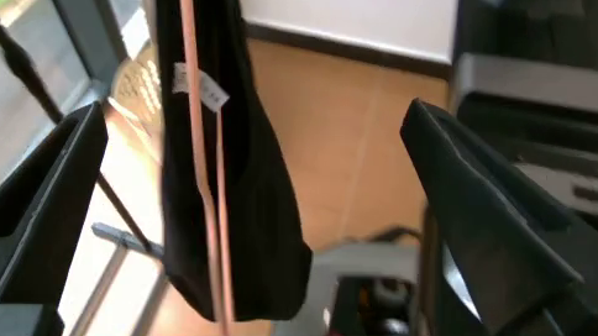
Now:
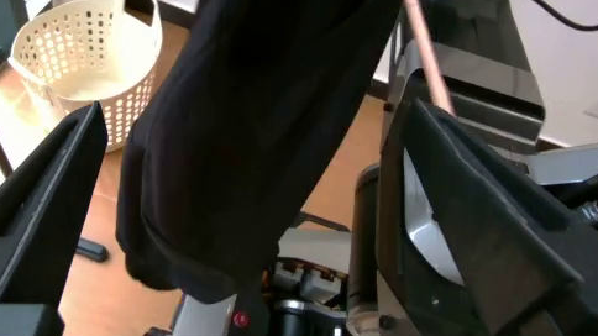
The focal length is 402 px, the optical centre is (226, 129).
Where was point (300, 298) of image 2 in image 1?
[403, 317]
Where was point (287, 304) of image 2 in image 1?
[388, 323]
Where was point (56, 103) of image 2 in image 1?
[152, 133]
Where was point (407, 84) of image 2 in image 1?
[459, 109]
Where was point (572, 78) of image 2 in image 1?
out of view
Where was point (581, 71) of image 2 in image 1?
out of view
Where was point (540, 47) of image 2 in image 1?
out of view
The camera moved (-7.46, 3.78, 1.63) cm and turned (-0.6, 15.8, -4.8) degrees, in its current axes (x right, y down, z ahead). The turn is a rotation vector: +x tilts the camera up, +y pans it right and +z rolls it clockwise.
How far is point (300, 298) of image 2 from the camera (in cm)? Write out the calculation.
Same point in image 1: (403, 317)
Lens distortion: small
Corrected for the turn = (403, 317) rotated by (0.6, -15.8, 4.8) degrees = (267, 307)
Parallax in x = 267 - 300 = -33 px
Pixels from centre = 267 - 226 = 41 px
Depth = (focal length × move right - pixels from centre × move ahead) / parallax = (402 × (-7.46) - 41 × 1.63) / (-33) = (-2998.92 - 66.83) / (-33) = -3065.75 / (-33) = 92.9 cm
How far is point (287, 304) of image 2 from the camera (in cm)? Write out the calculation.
Same point in image 1: (388, 323)
Lens distortion: small
Corrected for the turn = (388, 323) rotated by (0.6, -15.8, 4.8) degrees = (254, 314)
Parallax in x = 254 - 287 = -33 px
Pixels from centre = 254 - 226 = 28 px
Depth = (focal length × move right - pixels from centre × move ahead) / parallax = (402 × (-7.46) - 28 × 1.63) / (-33) = (-2998.92 - 45.64) / (-33) = -3044.56 / (-33) = 92.3 cm
